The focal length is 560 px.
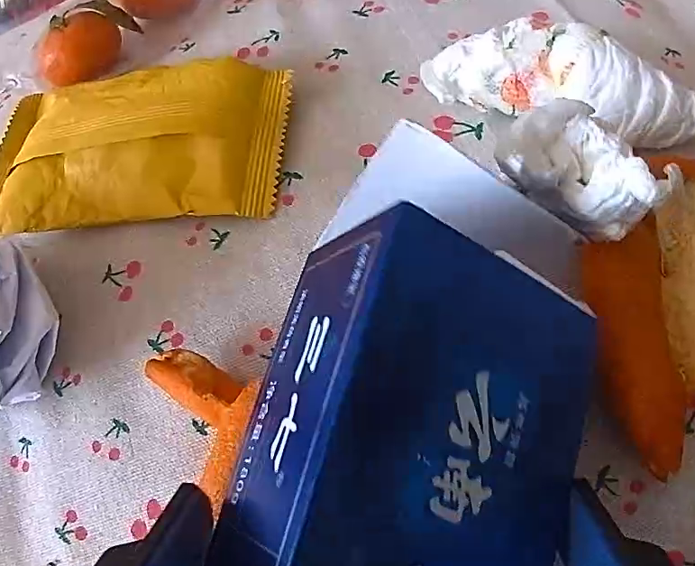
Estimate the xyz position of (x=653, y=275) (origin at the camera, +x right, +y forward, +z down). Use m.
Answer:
(0.082, 0.133, -0.004)

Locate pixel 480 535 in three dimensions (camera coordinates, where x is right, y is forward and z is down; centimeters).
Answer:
(2.3, 8.8, 4.4)

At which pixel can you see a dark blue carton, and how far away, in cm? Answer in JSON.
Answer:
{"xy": [395, 494], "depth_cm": 8.5}

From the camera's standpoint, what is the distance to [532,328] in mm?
100

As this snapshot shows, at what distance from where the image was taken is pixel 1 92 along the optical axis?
0.252 m

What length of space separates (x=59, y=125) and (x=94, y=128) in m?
0.022

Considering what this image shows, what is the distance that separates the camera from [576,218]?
0.388 feet

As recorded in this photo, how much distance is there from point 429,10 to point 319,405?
184mm

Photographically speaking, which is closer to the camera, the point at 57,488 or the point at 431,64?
the point at 57,488

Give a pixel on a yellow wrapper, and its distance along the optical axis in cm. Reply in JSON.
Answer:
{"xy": [142, 151], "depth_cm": 18.3}

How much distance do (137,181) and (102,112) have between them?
0.120 feet

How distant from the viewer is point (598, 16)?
19.5cm

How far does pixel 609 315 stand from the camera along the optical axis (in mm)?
127

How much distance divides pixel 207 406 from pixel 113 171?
3.93 inches

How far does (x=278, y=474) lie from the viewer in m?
0.090

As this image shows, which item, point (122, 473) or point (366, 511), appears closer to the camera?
point (366, 511)

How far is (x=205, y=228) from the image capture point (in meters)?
0.182

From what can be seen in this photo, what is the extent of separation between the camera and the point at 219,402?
0.137 m
